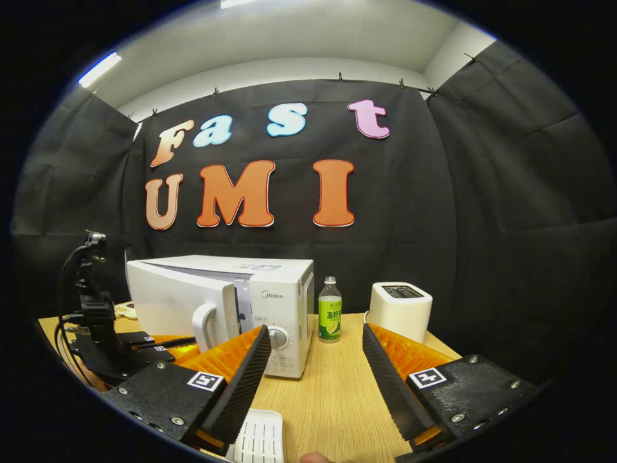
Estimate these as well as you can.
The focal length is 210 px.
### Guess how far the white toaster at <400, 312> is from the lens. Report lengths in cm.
38.1 cm.

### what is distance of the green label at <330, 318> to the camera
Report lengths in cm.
47.7 cm.

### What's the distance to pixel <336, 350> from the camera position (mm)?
439 mm.

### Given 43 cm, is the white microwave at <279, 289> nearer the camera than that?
Yes.

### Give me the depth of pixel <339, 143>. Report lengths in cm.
78.5 cm.

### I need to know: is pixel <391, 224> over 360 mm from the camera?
Yes.

